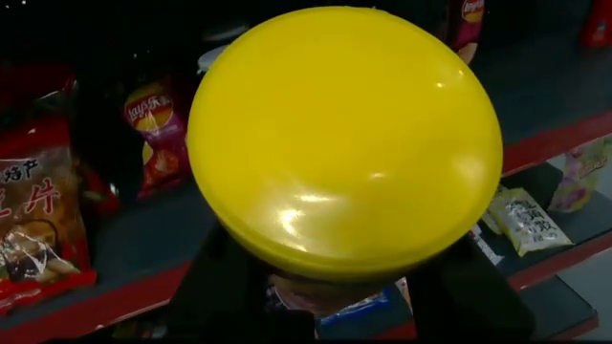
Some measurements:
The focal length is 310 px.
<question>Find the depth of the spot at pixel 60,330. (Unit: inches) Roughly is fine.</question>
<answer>In camera coordinates, the spot at pixel 60,330 has a depth of 15 inches.</answer>
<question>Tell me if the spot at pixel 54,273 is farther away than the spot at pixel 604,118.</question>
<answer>nope</answer>
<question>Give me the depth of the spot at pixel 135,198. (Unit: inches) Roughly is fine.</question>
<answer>The scene depth at the spot at pixel 135,198 is 21 inches.</answer>
